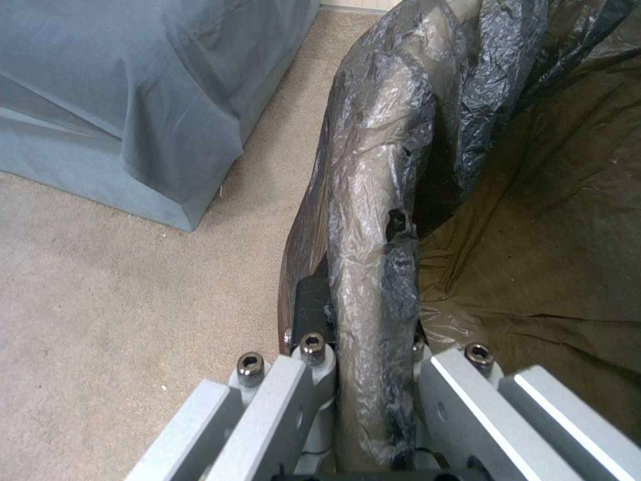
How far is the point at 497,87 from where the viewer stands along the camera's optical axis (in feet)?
0.418

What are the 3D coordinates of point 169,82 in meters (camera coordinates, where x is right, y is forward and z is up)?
(-0.199, 0.439, 0.163)

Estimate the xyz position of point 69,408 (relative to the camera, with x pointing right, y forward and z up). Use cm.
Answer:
(-36.4, 47.7, -18.1)

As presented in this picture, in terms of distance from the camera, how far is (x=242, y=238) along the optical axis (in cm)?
60.5

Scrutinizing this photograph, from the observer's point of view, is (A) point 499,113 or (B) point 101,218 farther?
(B) point 101,218

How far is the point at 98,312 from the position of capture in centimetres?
55.6

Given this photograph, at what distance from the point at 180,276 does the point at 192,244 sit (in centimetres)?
5.6

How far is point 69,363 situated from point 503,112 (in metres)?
0.632

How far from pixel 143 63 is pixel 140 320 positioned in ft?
0.989

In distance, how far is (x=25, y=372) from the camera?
1.697 feet

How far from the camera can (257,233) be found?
0.612 meters

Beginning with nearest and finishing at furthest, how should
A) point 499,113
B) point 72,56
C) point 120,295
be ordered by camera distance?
point 499,113 → point 72,56 → point 120,295

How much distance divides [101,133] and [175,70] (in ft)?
0.482

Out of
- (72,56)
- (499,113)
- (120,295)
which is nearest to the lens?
(499,113)

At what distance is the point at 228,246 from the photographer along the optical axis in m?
0.597

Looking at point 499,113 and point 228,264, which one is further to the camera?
point 228,264

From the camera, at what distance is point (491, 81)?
0.128 metres

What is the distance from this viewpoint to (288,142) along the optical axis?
0.751 m

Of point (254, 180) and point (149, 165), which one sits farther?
point (254, 180)

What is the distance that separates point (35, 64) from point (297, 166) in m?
0.431

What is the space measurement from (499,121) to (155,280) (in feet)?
1.895

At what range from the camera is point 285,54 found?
2.437ft

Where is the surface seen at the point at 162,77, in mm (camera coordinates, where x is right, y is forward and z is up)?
(-206, 431, 166)
